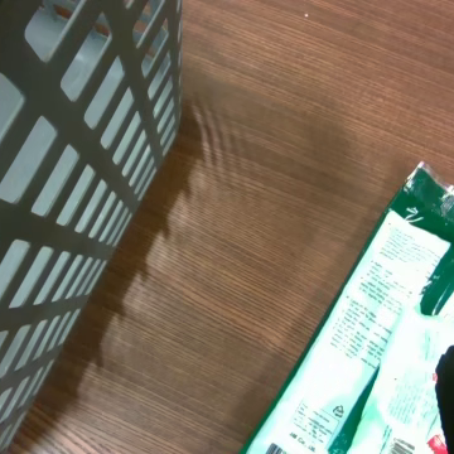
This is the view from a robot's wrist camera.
Question: does the green glove pack fall within 0.16 m of gripper tips
Answer: no

